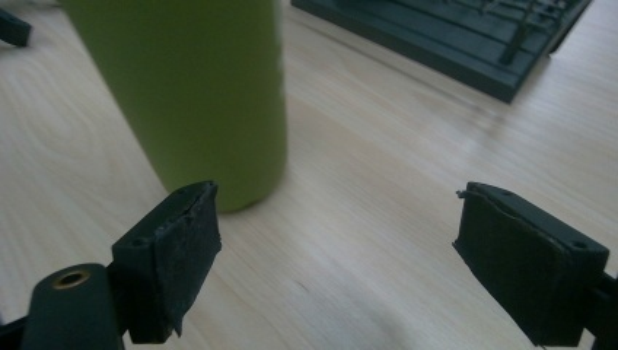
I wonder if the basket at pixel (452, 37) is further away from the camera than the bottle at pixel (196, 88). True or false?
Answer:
True
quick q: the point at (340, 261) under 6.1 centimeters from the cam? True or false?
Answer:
False
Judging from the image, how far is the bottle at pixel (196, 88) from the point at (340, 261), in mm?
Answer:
Roughly 99 millimeters in a straight line.
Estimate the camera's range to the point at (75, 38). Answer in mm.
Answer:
276 millimeters or so.
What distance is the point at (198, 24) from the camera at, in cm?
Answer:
9.1 centimeters from the camera.
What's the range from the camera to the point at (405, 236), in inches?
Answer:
Somewhere near 6.3 inches.
